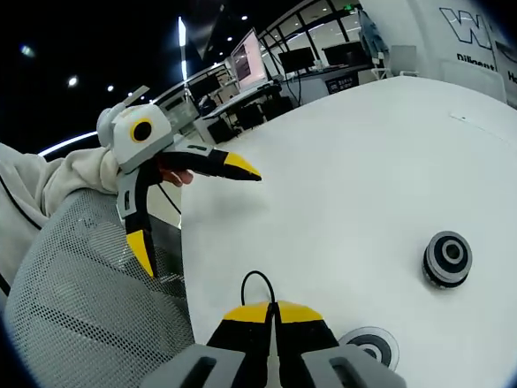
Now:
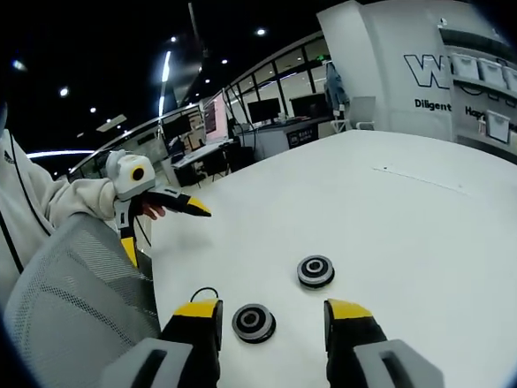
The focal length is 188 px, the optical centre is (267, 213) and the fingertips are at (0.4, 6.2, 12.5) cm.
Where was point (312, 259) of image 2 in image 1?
[448, 238]
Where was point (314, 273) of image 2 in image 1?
[452, 264]
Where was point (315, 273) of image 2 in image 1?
[453, 265]
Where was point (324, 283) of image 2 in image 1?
[459, 282]
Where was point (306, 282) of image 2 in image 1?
[438, 276]
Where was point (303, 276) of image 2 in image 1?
[436, 265]
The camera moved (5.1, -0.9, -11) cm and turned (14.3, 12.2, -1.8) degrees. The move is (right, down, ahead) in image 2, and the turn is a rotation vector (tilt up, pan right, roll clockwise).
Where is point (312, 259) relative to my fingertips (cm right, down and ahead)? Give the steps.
Same point in image 1: (448, 238)
Lens distortion: too large to triangulate
Depth by eye ≈ 21.7 cm
Right of the camera ≈ 5.4 cm
Down from the camera ≈ 5.5 cm
Offset = (right, down, depth) - fingertips = (5.4, 5.5, 21.7) - (0.4, 6.2, 12.5) = (5.0, -0.7, 9.2) cm
Is that point where the fingertips would close? no
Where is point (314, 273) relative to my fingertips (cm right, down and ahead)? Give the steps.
Same point in image 1: (452, 264)
Lens distortion: too large to triangulate
Depth by eye ≈ 19.7 cm
Right of the camera ≈ 5.1 cm
Down from the camera ≈ 6.7 cm
Offset = (right, down, depth) - fingertips = (5.1, 6.7, 19.7) - (0.4, 6.2, 12.5) = (4.7, 0.5, 7.2) cm
Is that point where the fingertips would close? no
